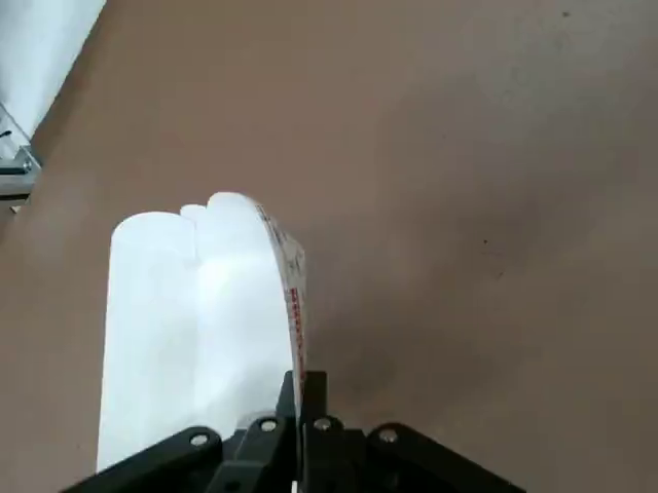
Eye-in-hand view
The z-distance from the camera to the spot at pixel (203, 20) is thirty-three centimetres.
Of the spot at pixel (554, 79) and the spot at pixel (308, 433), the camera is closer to the spot at pixel (308, 433).
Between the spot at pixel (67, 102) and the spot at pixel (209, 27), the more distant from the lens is the spot at pixel (67, 102).
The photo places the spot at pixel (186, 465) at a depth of nine centimetres.
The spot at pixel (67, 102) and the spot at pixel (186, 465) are forty-three centimetres apart.
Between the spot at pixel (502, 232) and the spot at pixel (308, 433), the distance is twenty-four centimetres.
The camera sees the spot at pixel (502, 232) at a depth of twenty-nine centimetres.
